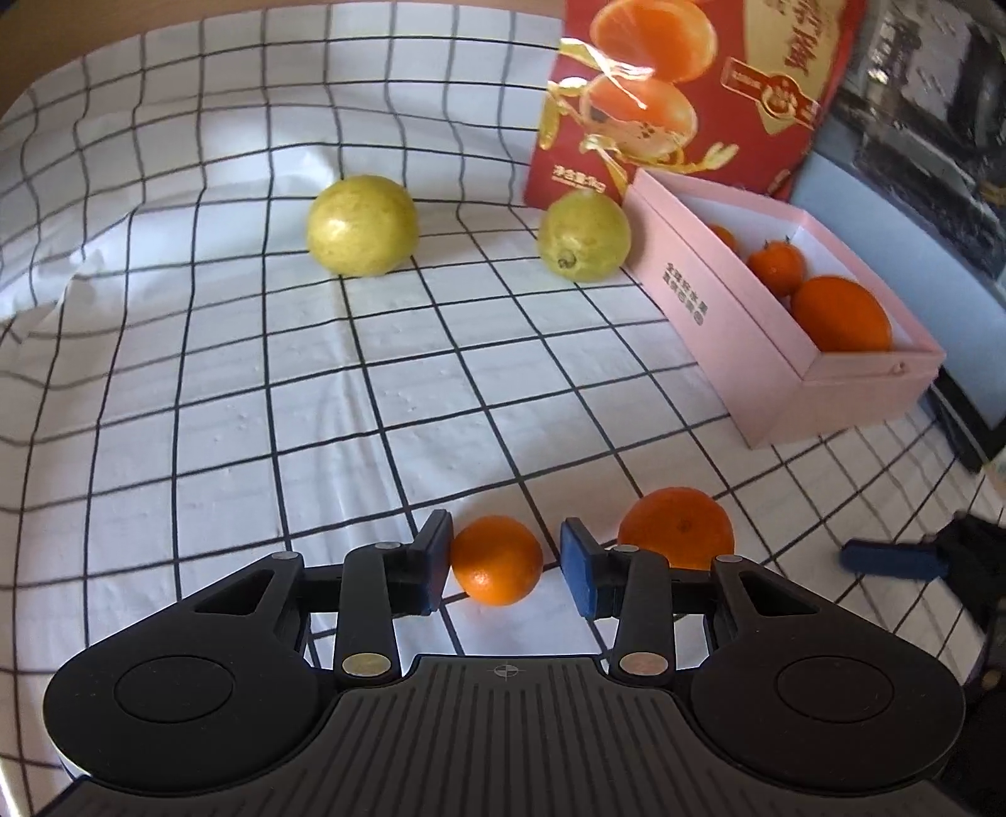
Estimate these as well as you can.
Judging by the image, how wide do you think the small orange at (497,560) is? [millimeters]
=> 28 millimeters
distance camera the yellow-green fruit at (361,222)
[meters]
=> 0.227 meters
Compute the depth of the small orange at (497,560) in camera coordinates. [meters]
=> 0.135 meters
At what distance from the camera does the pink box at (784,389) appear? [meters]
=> 0.195 meters
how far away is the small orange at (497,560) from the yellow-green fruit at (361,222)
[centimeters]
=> 18.6 centimeters
